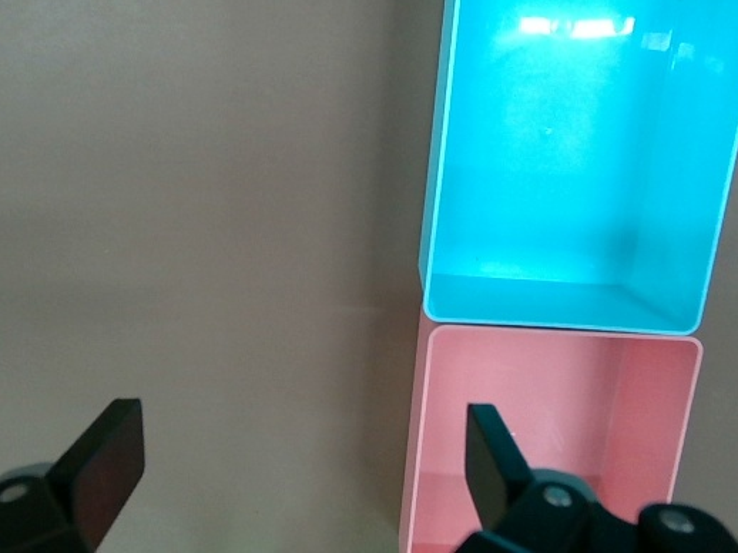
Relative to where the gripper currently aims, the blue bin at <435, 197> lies 86 mm to the right and 39 mm up.
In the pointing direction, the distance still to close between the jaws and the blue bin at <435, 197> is 289 mm.
